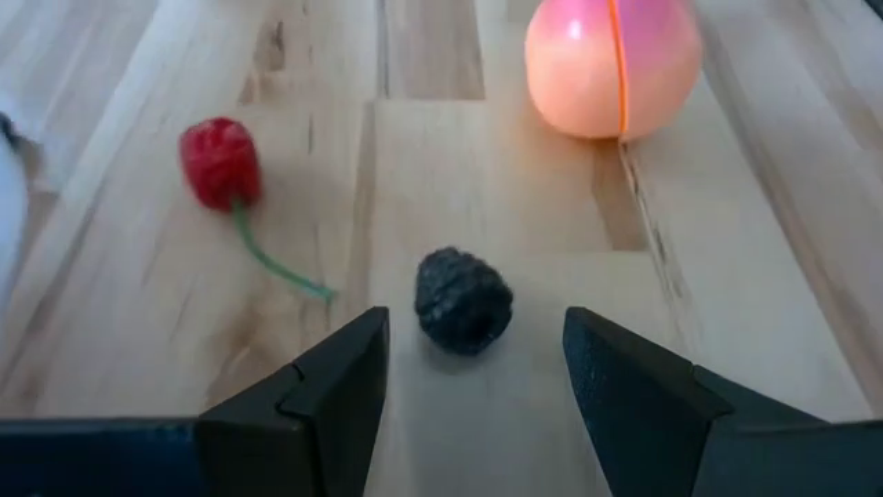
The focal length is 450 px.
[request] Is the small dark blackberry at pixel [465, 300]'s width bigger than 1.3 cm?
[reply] Yes
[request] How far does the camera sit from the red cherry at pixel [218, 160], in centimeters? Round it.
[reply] The red cherry at pixel [218, 160] appears at a camera distance of 12 cm.
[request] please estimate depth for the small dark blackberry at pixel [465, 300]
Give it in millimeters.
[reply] The small dark blackberry at pixel [465, 300] lies at roughly 102 mm from the camera.
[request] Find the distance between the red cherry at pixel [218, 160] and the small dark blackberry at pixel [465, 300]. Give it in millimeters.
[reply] The distance from the red cherry at pixel [218, 160] to the small dark blackberry at pixel [465, 300] is 77 mm.
